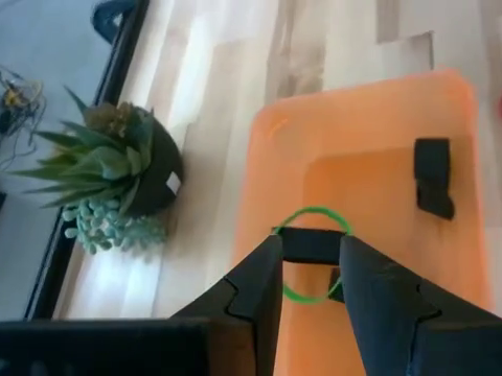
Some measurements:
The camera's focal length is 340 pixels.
**Question:** The orange bin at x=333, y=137: how do the jaws need to move on all three axes to get there?
**Answer:** Shift 2.6 cm to the right, 0.9 cm up and 14.5 cm forward.

**Question:** If the gripper moves 29 cm in the direction it points, is it still short of the potted plant, or not?
**Answer:** no

**Question:** Exercise: find the lateral displacement from the fingertips to the potted plant.
**Answer:** I'd say 12.7 cm to the left.

